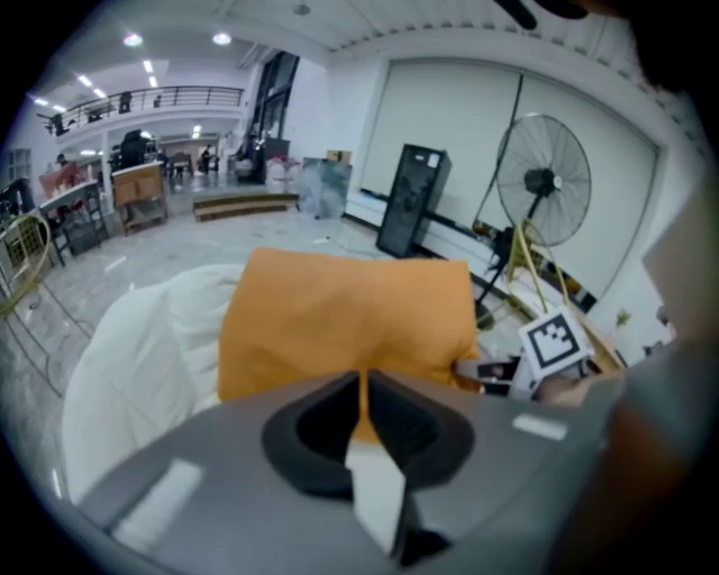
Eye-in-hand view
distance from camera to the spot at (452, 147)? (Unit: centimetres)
144.9cm.
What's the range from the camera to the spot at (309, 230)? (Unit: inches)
69.5in.
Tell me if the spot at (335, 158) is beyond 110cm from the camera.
Yes.
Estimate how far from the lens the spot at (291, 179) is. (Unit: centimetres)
240.8cm.
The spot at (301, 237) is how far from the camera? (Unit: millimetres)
1576mm.
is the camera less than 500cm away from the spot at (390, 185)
Yes.
